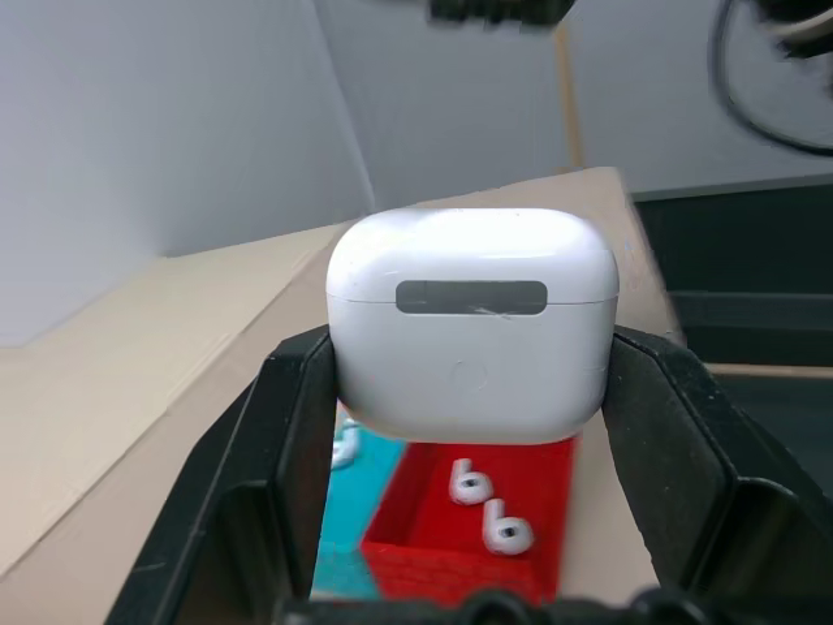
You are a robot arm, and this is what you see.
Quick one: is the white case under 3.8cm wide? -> No
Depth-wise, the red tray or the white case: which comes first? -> The white case
